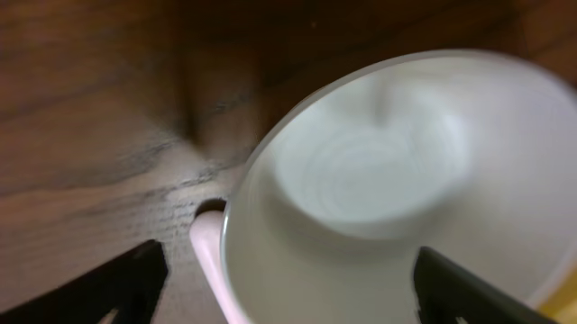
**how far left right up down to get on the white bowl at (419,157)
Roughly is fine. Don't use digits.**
right by six centimetres; up by two centimetres

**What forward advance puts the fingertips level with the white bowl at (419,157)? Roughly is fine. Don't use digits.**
five centimetres

